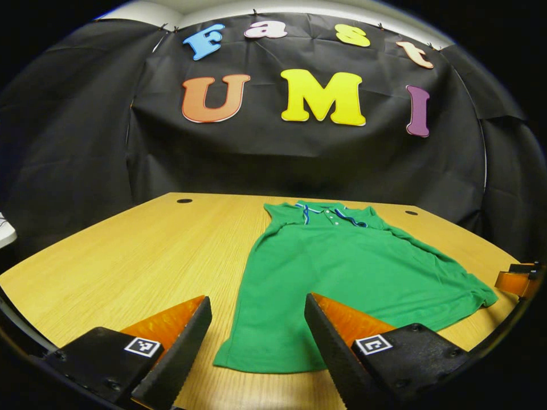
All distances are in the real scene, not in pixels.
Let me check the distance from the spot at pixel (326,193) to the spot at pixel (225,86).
Close to 643 millimeters.

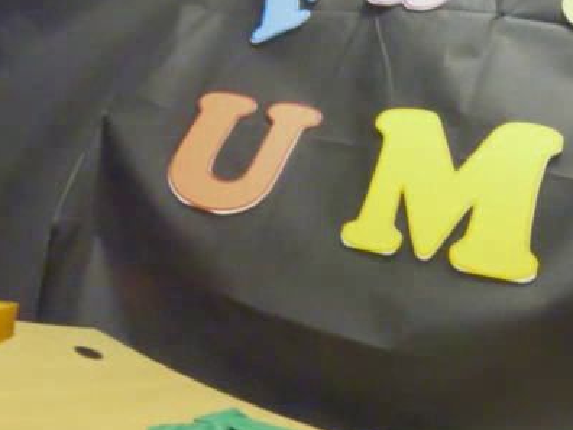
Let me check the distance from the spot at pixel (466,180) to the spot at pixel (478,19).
Close to 273 millimeters.

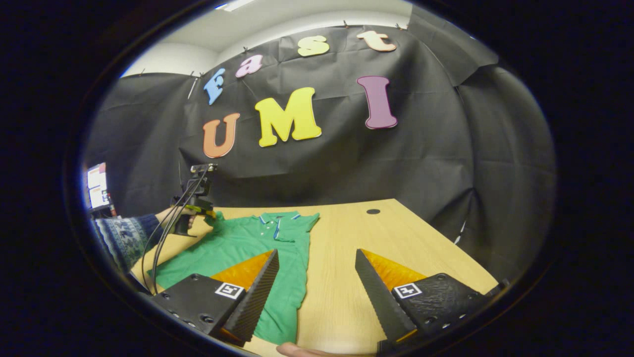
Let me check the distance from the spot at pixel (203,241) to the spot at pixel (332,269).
Close to 436 millimeters.

